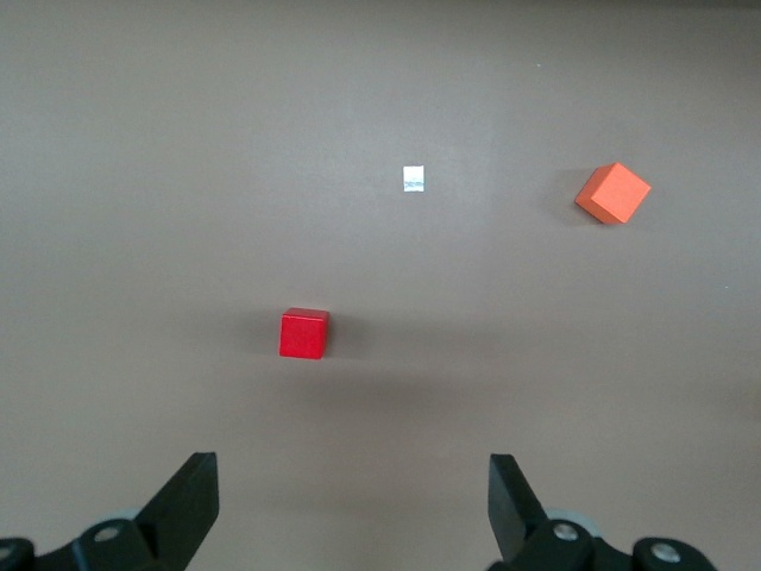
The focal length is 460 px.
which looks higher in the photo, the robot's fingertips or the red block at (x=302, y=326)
The red block at (x=302, y=326).
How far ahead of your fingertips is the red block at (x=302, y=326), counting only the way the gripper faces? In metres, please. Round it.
Approx. 0.36 m.
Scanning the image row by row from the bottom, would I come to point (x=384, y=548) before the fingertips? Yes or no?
Yes.
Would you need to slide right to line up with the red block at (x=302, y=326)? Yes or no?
No.
